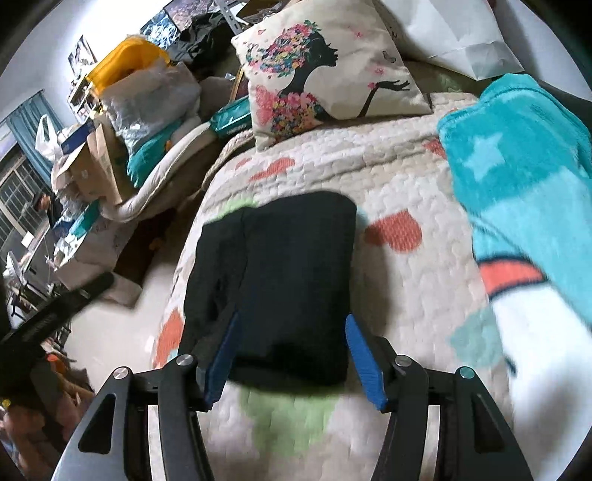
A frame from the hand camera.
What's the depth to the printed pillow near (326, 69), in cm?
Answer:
33.9 cm
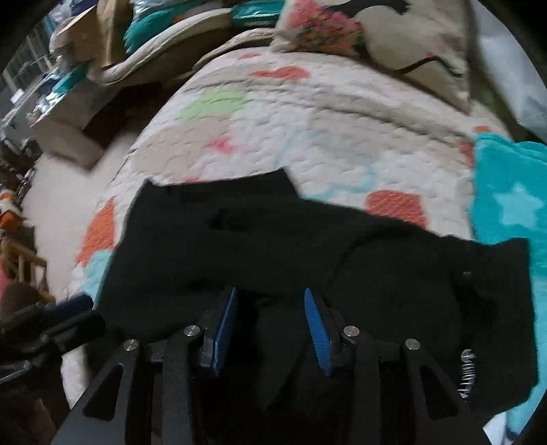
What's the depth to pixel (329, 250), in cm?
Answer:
13.0 cm
